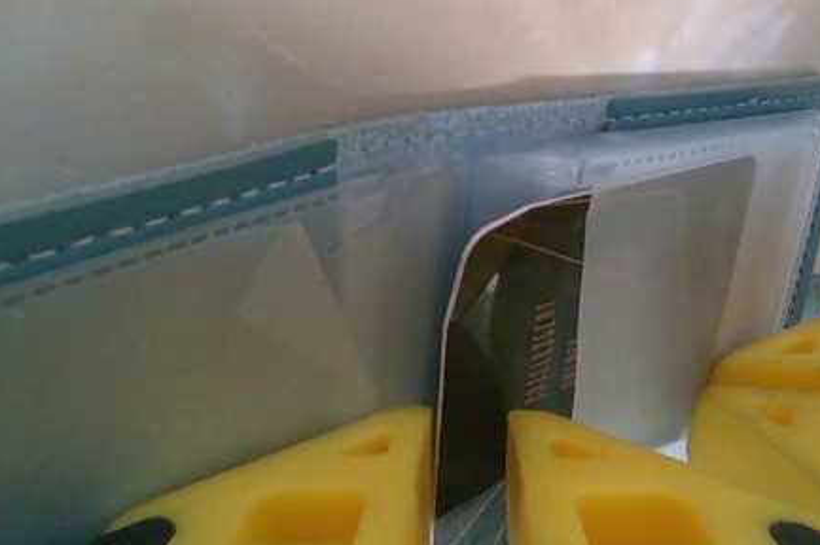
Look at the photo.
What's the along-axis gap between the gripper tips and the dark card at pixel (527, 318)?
0.5 cm.
